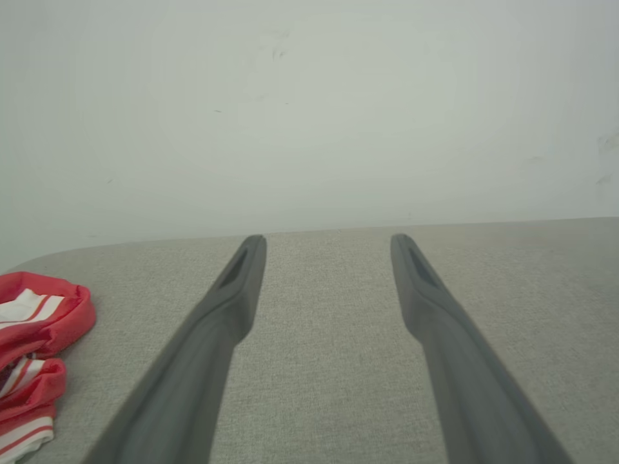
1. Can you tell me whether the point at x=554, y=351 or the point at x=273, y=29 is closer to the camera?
Pretty sure it's the point at x=554, y=351.
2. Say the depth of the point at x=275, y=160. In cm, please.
It's 59.2 centimetres away.
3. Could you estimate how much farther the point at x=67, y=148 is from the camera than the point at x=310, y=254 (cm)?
14.3 centimetres behind.
